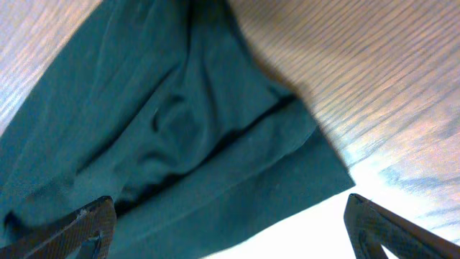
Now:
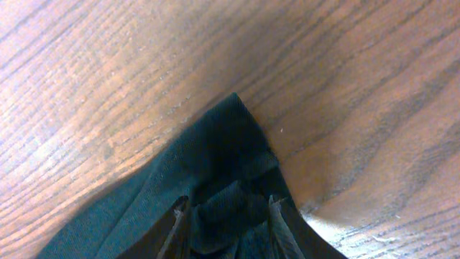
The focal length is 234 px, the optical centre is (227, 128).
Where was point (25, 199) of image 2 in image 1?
[34, 45]
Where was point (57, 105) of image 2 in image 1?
out of view
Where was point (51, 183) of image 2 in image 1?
[50, 26]
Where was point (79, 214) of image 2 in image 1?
[76, 42]
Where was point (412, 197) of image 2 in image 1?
out of view
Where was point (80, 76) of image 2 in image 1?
out of view
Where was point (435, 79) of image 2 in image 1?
out of view
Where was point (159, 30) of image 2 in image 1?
out of view
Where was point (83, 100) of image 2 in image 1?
out of view
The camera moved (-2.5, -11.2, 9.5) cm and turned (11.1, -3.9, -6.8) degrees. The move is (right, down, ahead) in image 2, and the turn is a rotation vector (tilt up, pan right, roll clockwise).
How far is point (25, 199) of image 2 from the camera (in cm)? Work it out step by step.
Match in image 1: (34, 45)
Lens distortion: small
With the camera's turn undone = (34, 45) rotated by (-11.1, 3.9, 6.8) degrees = (76, 77)
Disparity in y = 77 - 199 = -122 px
Pixels from centre = 77 - 128 = -51 px
Depth = (focal length * move down - pixels from centre * move ahead) / disparity = (234 * (-11.2) - (-51) * 9.5) / (-122) = (-2620.8 - (-484.5)) / (-122) = -2136.3 / (-122) = 17.5 cm
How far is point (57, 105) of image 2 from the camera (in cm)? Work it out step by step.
Match in image 1: out of view, so can't triangulate
Depth by eye ≈ 16.2 cm
